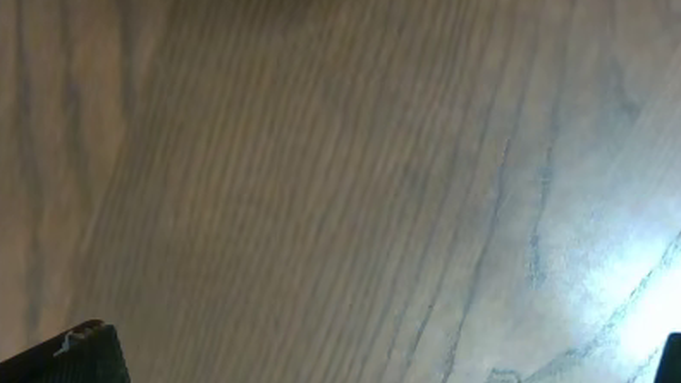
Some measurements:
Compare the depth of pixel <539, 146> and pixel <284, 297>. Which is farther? pixel <284, 297>
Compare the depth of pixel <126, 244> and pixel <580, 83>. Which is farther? pixel <126, 244>
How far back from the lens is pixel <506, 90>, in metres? about 0.206 meters
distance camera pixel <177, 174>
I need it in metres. about 0.233 meters
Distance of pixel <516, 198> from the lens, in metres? about 0.218 meters
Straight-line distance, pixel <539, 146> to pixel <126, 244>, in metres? about 0.176 meters
